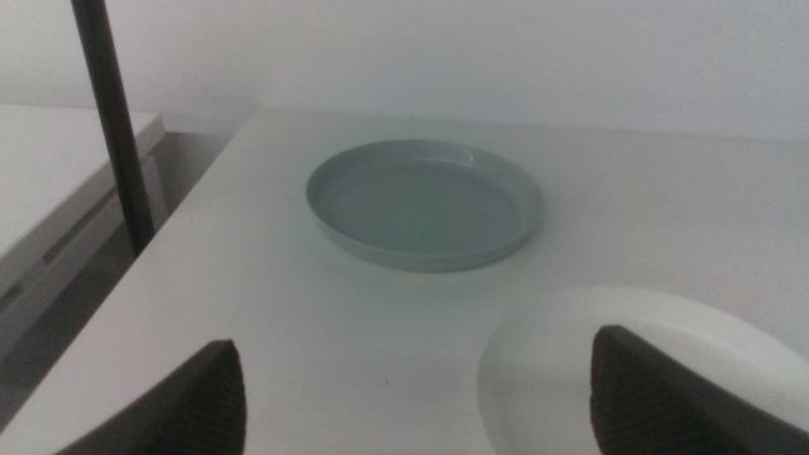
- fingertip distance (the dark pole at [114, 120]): 35.8 centimeters
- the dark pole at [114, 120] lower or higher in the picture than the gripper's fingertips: higher
